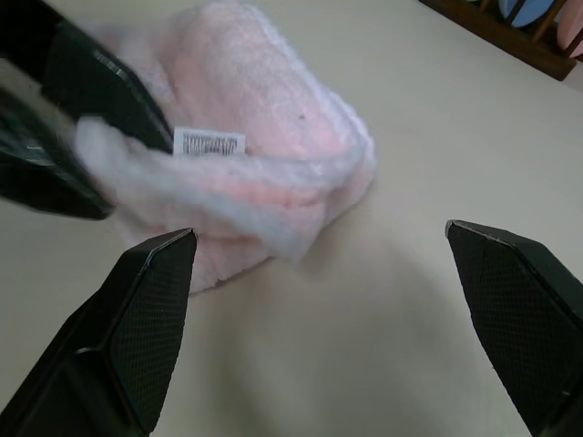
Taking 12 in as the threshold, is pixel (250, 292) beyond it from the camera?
no
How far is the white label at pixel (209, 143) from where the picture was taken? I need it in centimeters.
About 11.9 cm.
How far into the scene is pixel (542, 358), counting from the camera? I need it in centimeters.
Around 6.5 cm.
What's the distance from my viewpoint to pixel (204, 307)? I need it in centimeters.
Around 13.6 cm.
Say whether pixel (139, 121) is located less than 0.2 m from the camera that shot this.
yes
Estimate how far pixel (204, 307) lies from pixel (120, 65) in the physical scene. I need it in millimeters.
Somewhere around 89 mm.
